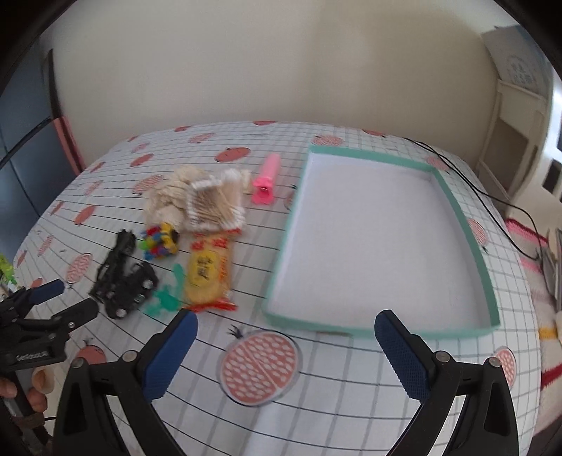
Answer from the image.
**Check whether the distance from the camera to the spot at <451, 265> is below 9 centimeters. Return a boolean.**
False

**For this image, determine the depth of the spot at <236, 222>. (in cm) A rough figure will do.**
23 centimeters

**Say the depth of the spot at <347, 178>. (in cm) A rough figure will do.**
30 centimeters

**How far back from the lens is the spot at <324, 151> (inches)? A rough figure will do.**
13 inches

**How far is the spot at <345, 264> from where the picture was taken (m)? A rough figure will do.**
0.21 meters

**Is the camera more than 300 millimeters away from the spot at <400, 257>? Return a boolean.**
False

